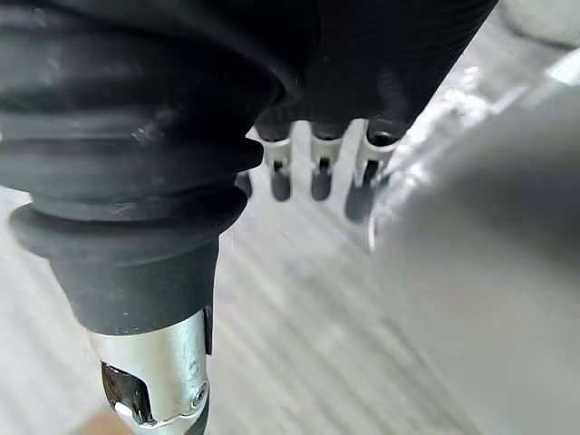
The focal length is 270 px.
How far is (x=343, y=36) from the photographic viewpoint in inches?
2.37

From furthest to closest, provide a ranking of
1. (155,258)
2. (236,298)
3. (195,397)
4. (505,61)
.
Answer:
(236,298) → (505,61) → (195,397) → (155,258)

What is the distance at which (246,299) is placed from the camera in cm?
68.2

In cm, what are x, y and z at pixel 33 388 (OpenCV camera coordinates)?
(-91.7, 58.6, 98.7)

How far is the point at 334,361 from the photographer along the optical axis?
638 mm

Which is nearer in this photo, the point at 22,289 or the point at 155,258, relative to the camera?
the point at 155,258

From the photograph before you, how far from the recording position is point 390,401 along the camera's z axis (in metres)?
0.614

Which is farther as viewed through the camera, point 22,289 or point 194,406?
point 22,289

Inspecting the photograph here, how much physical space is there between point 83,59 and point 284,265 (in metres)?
0.613

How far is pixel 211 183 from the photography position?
0.204 ft

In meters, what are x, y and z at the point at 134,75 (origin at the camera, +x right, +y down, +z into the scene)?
(-0.023, -0.024, 0.043)

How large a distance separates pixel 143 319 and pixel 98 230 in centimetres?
2.9

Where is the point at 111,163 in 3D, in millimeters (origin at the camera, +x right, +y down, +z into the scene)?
(-30, -12, 48)

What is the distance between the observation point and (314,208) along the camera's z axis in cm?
60.0

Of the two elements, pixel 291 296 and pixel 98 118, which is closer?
pixel 98 118

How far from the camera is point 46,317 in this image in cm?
90.6

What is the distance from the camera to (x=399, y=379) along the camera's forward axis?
0.603 meters

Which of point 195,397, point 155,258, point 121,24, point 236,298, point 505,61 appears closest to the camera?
point 121,24

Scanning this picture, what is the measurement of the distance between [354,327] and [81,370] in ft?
2.955

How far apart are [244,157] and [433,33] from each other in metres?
0.052

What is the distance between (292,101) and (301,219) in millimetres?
548

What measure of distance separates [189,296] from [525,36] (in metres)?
0.710

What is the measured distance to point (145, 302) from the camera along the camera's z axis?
6.9cm
